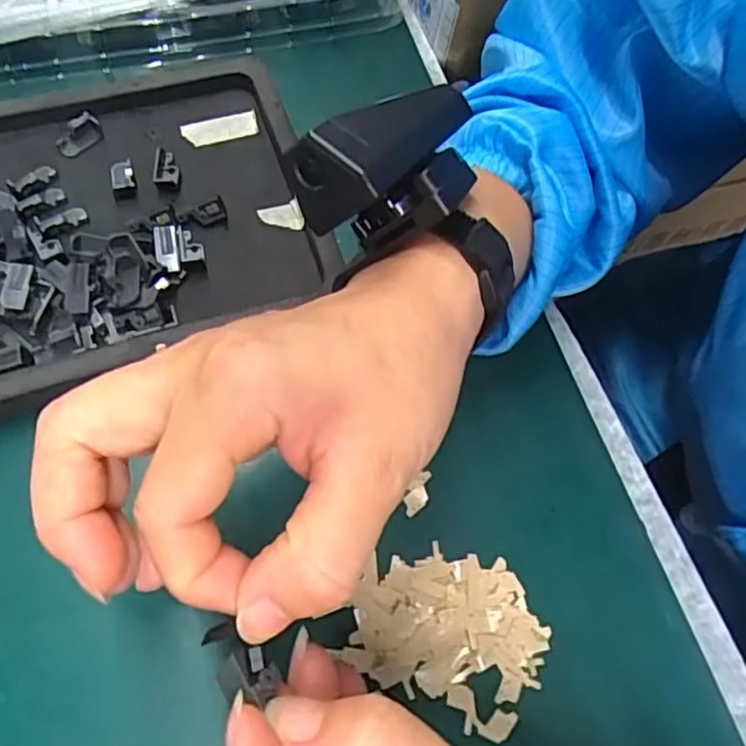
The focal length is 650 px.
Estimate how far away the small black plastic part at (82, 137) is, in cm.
31.5
